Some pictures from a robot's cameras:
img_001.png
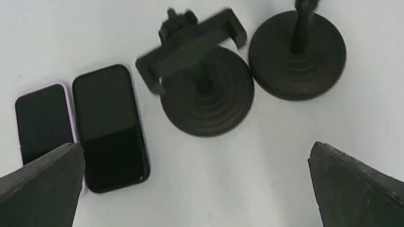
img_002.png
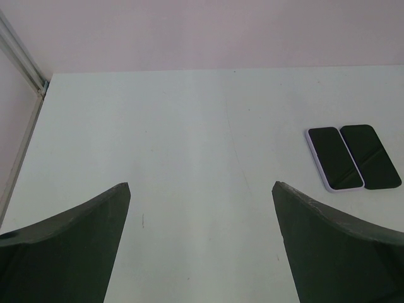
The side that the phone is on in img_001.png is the left.
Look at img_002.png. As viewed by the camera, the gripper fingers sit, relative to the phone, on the left.
